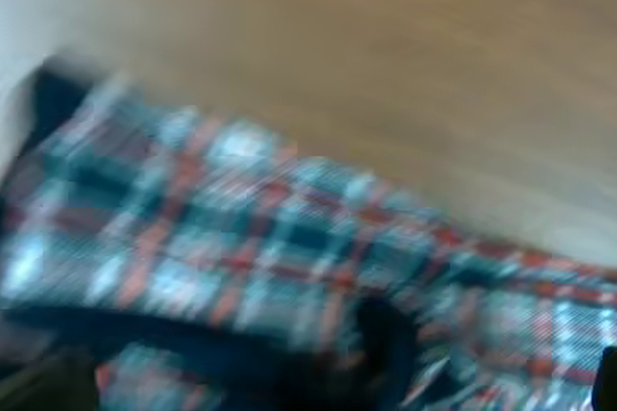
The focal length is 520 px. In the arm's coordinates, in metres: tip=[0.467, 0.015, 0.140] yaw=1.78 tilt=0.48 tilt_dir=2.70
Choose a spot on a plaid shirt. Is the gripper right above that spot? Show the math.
Plaid shirt: pixel (285, 260)
Where the gripper would land: (247, 235)
Gap right in the image ≈ 0.018 m
Gap up in the image ≈ -0.013 m
Image right, in the arm's axes = (cos(yaw), sin(yaw)) = (cos(1.78), sin(1.78)) = (-0.208, 0.978)
Image up, in the arm's axes = (-sin(yaw), cos(yaw)) = (-0.978, -0.208)
Move = gap right * image right + gap up * image up = 0.018 * (-0.208, 0.978) + (-0.013) * (-0.978, -0.208) = (0.009, 0.020) m
Goal = tip + move = (0.467, 0.015) + (0.009, 0.020) = (0.476, 0.035) m
Length of the move = sqrt(0.009^2 + 0.020^2) = 0.022 m
Lined up (within 0.02 m)? 0.022 >= 0.02, so no
